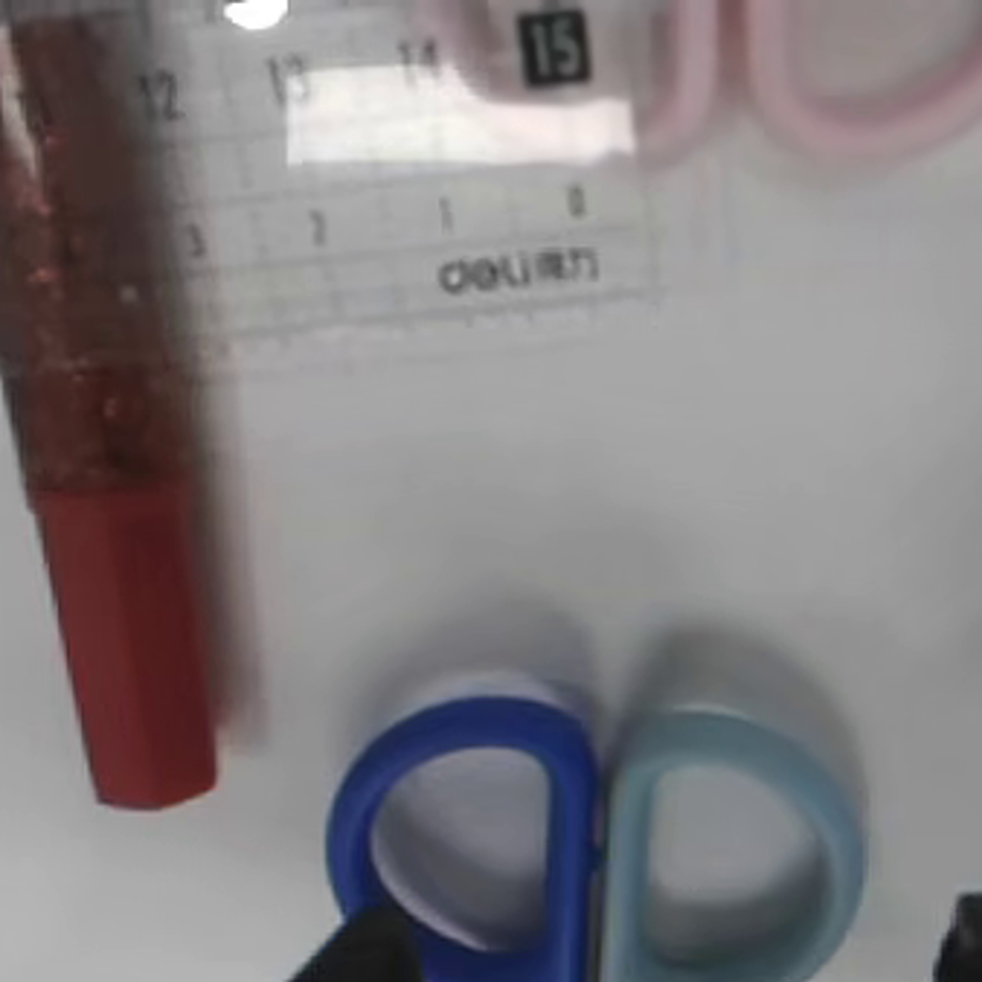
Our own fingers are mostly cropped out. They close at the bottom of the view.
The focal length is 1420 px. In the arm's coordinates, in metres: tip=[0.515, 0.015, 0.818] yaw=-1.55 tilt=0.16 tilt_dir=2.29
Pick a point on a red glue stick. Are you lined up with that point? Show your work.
Red glue stick: at (97, 495)
Where the gripper would land: (691, 783)
Error right in the picture ≈ -0.051 m
Error up in the picture ≈ 0.032 m
Picture right, in the arm's axes = (cos(yaw), sin(yaw)) = (cos(-1.55), sin(-1.55)) = (0.021, -1.000)
Picture up, in the arm's axes = (-sin(yaw), cos(yaw)) = (1.000, 0.021)
Move = error right * picture right + error up * picture up = -0.051 * (0.021, -1.000) + 0.032 * (1.000, 0.021) = (0.031, 0.052) m
Target = tip + move = (0.515, 0.015) + (0.031, 0.052) = (0.546, 0.067) m
Distance to move = sqrt(0.031^2 + 0.052^2) = 0.061 m
Lined up (within 0.02 m)? 0.061 >= 0.02, so no
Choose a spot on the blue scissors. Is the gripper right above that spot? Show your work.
Blue scissors: at (591, 931)
Where the gripper would land: (691, 783)
Error right in the picture ≈ -0.009 m
Error up in the picture ≈ -0.018 m
Picture right, in the arm's axes = (cos(yaw), sin(yaw)) = (cos(-1.55), sin(-1.55)) = (0.021, -1.000)
Picture up, in the arm's axes = (-sin(yaw), cos(yaw)) = (1.000, 0.021)
Move = error right * picture right + error up * picture up = -0.009 * (0.021, -1.000) + (-0.018) * (1.000, 0.021) = (-0.018, 0.009) m
Target = tip + move = (0.515, 0.015) + (-0.018, 0.009) = (0.497, 0.024) m
Distance to move = sqrt((-0.018)^2 + 0.009^2) = 0.02012 m
Lined up (within 0.02 m)? 0.02012 >= 0.02, so no
